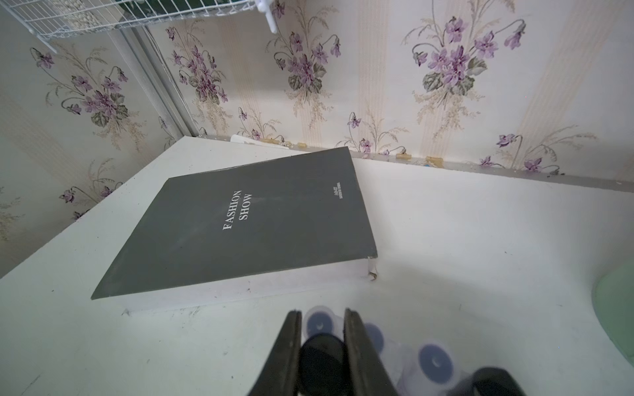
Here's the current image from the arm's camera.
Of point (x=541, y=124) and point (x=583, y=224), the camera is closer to point (x=583, y=224).
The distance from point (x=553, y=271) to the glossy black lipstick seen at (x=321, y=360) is 255 mm.
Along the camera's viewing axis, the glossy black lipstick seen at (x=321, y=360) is 75 mm out.
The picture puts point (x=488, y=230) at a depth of 244 mm.
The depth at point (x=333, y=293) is 221 mm.
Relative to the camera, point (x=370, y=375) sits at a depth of 62 mm.
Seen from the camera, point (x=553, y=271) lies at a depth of 207 mm.
